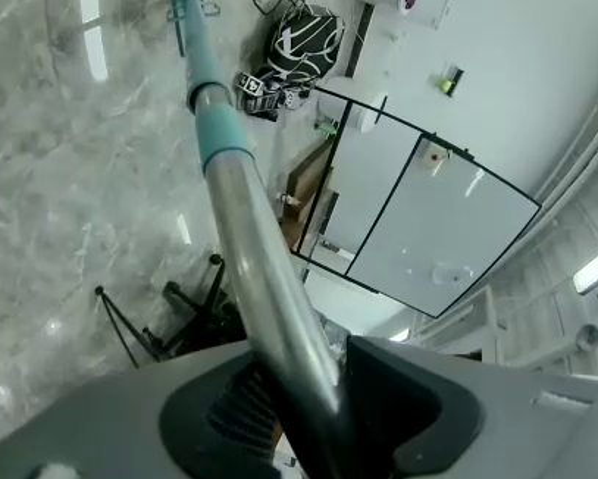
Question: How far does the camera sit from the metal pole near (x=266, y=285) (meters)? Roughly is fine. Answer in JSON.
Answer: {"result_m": 0.10}

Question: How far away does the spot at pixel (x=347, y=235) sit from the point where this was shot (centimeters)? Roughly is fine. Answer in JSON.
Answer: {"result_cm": 350}

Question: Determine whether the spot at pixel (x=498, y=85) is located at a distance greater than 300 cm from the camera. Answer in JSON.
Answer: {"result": false}

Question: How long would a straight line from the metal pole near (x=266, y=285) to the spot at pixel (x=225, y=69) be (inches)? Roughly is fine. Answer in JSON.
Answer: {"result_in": 38}

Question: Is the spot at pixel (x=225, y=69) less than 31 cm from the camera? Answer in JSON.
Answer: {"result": false}

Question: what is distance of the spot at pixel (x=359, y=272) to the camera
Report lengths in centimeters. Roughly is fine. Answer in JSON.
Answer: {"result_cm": 174}

